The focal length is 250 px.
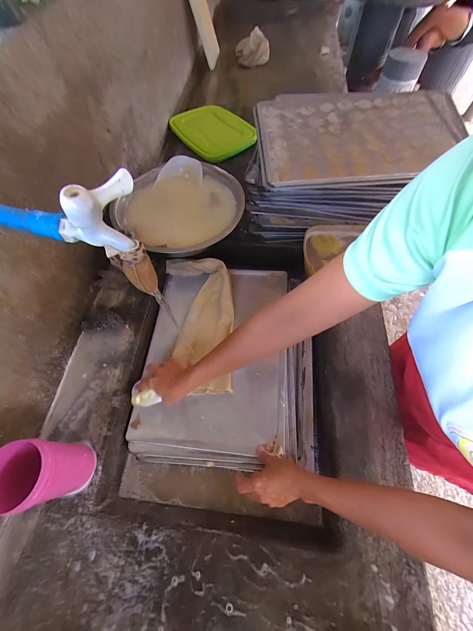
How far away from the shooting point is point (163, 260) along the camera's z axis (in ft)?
2.221

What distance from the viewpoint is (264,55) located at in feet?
3.536

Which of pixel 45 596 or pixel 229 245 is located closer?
pixel 45 596

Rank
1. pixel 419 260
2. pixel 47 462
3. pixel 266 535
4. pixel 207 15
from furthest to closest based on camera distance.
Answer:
pixel 207 15 > pixel 266 535 > pixel 47 462 > pixel 419 260

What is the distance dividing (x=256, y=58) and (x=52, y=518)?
1.678 meters

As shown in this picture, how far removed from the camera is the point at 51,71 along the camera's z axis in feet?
1.414

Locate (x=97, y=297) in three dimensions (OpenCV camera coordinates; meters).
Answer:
(-0.343, -0.045, 0.611)

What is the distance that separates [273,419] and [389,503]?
0.762 ft

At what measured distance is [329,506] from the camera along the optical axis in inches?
14.34

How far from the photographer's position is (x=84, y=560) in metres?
0.398

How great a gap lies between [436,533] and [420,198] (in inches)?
14.37

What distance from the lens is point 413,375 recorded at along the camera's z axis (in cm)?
47.4

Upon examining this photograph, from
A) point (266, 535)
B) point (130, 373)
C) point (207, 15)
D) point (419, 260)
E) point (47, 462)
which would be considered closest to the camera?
point (419, 260)

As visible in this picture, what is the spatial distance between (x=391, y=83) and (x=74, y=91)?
2335mm

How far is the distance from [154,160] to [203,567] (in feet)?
3.348

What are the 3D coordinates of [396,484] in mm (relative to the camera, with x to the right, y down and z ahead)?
(276, 291, 428)

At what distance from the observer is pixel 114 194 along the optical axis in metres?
0.240

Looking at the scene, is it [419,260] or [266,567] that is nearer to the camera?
[419,260]

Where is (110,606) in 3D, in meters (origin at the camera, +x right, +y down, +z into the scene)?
(-0.190, 0.439, 0.374)

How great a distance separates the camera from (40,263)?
1.491ft

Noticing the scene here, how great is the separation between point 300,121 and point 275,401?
675 millimetres

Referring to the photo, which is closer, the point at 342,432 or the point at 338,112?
the point at 342,432

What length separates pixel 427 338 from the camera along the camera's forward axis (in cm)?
24.6
